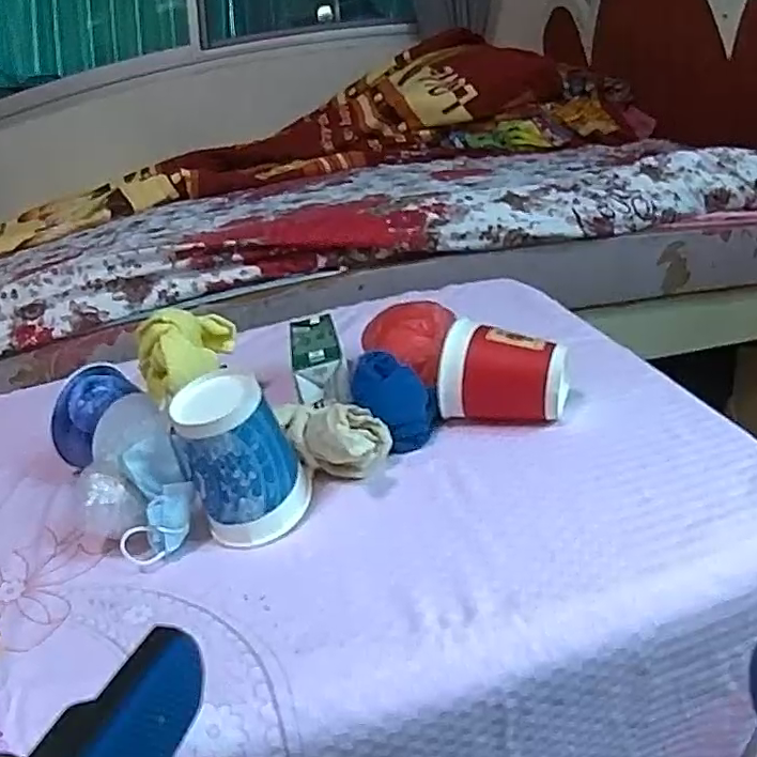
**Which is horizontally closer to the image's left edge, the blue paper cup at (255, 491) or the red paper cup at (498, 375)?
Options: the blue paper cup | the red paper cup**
the blue paper cup

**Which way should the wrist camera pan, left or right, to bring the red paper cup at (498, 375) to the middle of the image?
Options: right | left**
right

